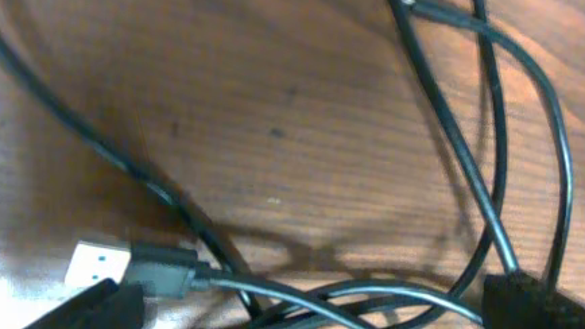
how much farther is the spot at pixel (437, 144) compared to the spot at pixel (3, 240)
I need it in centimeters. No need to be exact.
5 cm
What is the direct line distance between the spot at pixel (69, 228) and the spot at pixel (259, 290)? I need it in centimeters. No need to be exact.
5 cm
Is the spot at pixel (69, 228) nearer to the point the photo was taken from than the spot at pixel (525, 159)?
yes
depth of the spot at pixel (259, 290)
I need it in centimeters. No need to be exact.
13 cm
